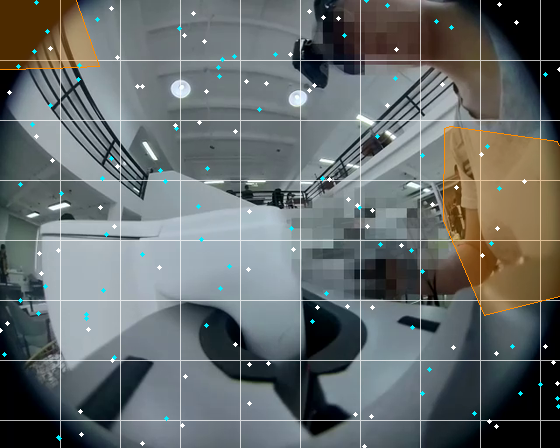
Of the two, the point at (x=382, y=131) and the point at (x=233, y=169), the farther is the point at (x=233, y=169).
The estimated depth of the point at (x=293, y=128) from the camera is 4.21 m.
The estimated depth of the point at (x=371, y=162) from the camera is 2.59 m.
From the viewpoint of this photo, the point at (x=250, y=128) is 4.07 m away.
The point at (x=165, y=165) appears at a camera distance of 3.48 m.
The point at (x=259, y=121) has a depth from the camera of 3.90 m.
